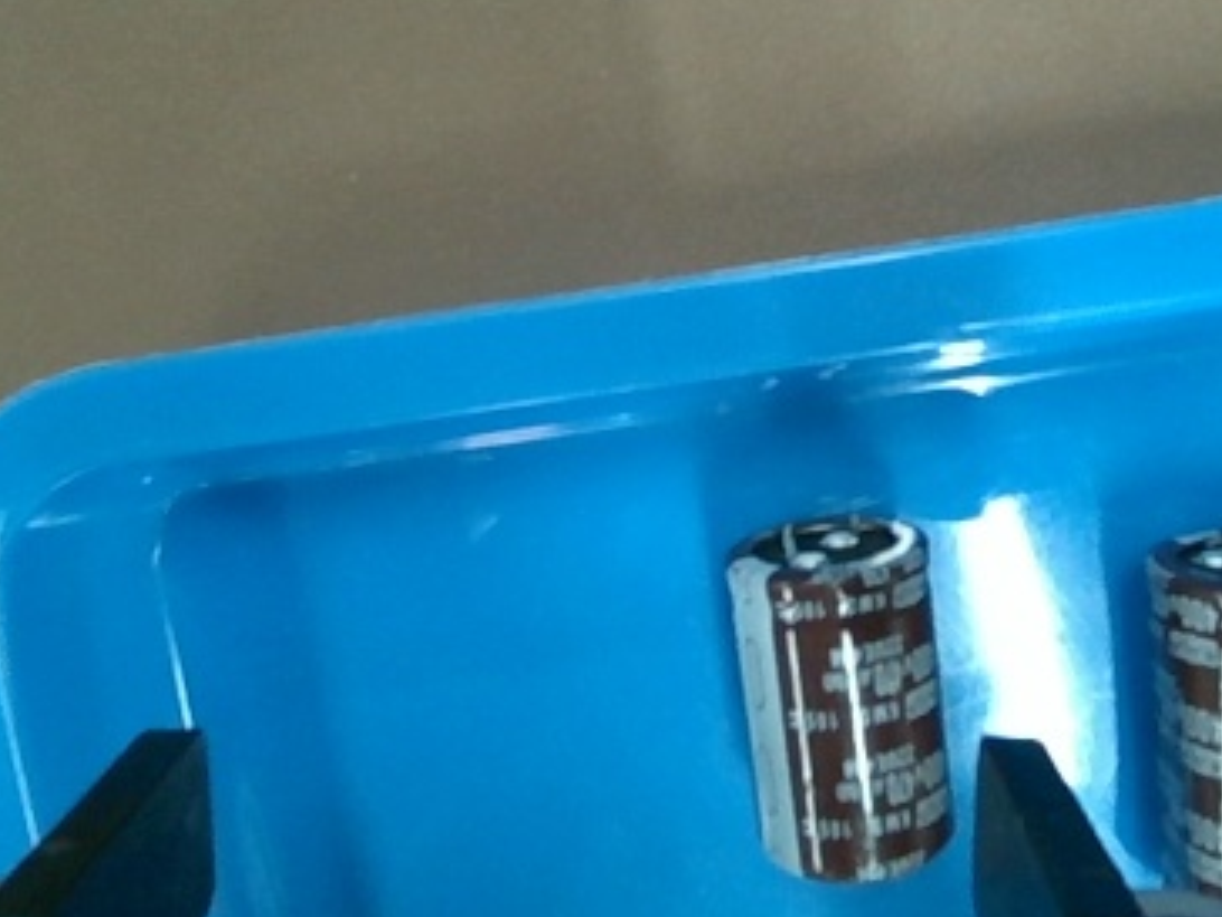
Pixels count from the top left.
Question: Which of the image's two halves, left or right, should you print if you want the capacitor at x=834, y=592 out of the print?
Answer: left

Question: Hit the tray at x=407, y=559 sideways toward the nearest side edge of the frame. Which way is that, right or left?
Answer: left

